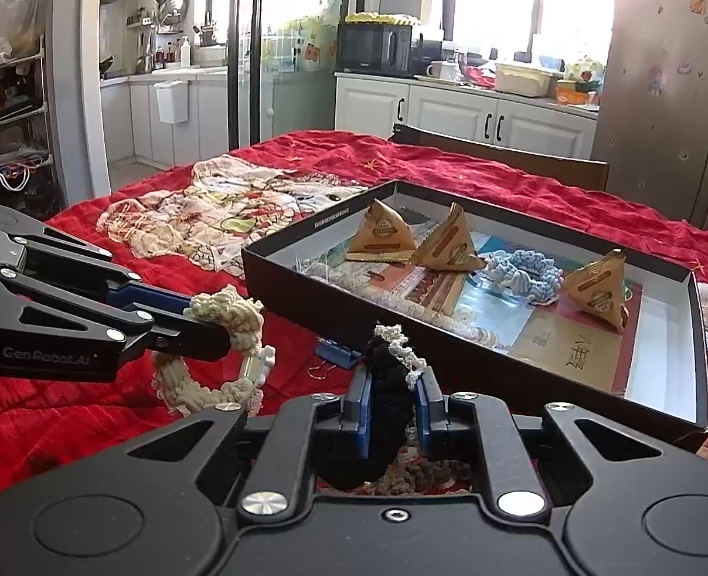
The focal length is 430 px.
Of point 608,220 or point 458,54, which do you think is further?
point 458,54

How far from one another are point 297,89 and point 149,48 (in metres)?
2.223

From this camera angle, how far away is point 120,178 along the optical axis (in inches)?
122.39

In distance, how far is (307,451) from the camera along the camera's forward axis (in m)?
0.073

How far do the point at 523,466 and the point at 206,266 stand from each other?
352 millimetres

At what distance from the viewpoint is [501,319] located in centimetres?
30.5

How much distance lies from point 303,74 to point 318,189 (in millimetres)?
1856

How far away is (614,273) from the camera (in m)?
0.281

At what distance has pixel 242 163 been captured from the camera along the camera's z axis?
2.094 ft

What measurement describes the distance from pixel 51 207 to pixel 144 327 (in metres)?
1.607

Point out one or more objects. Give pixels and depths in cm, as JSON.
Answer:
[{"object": "black scrunchie", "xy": [389, 376], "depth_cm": 13.2}]

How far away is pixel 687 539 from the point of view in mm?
38

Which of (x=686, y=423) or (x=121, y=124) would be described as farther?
(x=121, y=124)

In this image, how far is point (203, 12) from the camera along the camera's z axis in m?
3.174

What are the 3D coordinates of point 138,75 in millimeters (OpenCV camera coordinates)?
(-1998, -1871, 3263)

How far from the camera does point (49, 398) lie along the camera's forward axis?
224 mm

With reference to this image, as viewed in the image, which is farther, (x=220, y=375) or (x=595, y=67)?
(x=595, y=67)

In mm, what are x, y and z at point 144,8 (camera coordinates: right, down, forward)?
(-2015, -2525, 3093)
